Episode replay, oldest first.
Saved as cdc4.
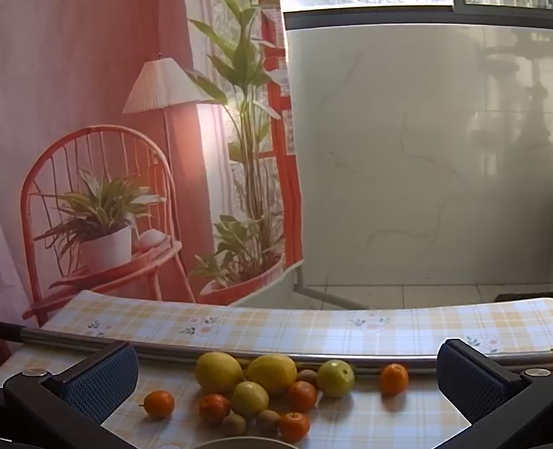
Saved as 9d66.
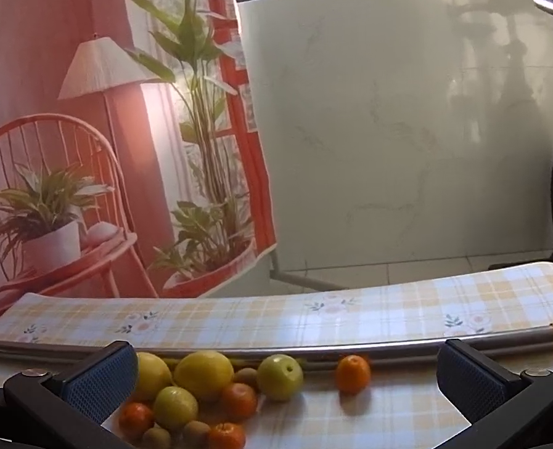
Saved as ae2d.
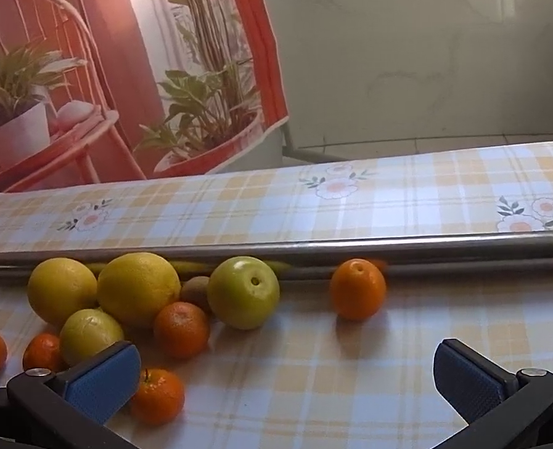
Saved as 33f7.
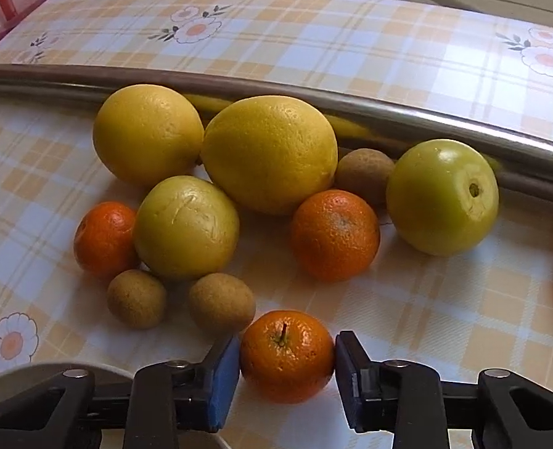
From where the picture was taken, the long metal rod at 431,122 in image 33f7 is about 7.9 inches away.
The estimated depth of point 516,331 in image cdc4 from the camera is 24.3 inches.
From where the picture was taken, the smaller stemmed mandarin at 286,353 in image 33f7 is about 5.0 inches away.
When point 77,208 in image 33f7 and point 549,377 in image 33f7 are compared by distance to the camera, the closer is point 549,377 in image 33f7.
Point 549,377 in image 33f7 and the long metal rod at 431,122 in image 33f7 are 4.9 inches apart.
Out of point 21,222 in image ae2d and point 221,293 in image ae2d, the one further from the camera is point 21,222 in image ae2d.
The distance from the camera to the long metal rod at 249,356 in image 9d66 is 19.3 inches.
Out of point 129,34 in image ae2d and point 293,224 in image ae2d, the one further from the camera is point 129,34 in image ae2d.
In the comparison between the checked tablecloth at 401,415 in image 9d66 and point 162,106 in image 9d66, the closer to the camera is the checked tablecloth at 401,415 in image 9d66.
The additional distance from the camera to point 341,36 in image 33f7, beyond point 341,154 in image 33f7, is 3.0 inches.
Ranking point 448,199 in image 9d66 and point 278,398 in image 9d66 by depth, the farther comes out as point 448,199 in image 9d66.
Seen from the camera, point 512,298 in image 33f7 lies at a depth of 6.8 inches.
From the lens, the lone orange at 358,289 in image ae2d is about 10.7 inches away.
